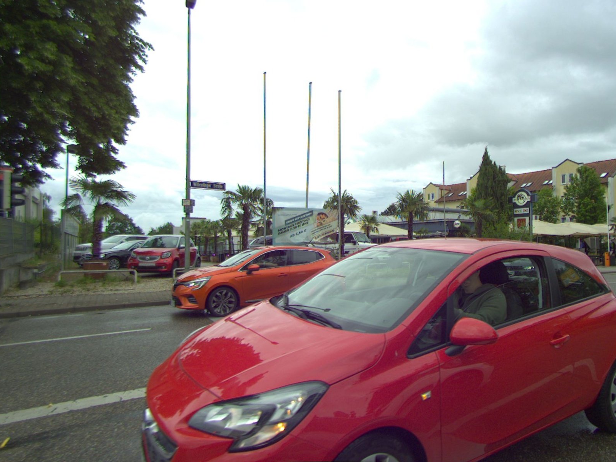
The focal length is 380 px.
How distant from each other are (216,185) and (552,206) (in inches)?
2058

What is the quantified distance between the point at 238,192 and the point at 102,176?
14.6 feet

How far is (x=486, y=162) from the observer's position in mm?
24358

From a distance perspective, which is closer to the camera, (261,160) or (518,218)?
(261,160)

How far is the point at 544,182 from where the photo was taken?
5284 cm

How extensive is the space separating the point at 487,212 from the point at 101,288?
18.6m

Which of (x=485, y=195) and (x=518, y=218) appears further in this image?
(x=518, y=218)

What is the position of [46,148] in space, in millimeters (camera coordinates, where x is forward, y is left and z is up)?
(17983, 11820, 3615)

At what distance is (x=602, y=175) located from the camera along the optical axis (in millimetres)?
50616

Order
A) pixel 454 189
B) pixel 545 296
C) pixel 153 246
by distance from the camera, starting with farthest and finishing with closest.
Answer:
pixel 454 189
pixel 153 246
pixel 545 296

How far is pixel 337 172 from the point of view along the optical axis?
15.9 m

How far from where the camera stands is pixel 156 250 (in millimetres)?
13874

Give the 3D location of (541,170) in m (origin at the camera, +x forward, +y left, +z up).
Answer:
(62.91, -40.18, 10.06)

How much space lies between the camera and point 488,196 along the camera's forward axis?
78.3 feet

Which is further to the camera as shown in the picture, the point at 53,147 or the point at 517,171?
the point at 517,171

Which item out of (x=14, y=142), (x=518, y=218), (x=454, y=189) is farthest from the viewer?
(x=454, y=189)

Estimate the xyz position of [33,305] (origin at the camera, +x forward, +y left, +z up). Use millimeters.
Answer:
(8815, 6082, -1606)

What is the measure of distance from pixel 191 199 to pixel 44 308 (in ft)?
16.0

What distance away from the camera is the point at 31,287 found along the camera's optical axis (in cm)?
1084

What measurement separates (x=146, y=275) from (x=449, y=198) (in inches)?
2753

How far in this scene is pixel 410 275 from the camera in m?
3.84

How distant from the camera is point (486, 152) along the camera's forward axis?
80.8 ft

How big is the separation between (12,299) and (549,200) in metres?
57.9
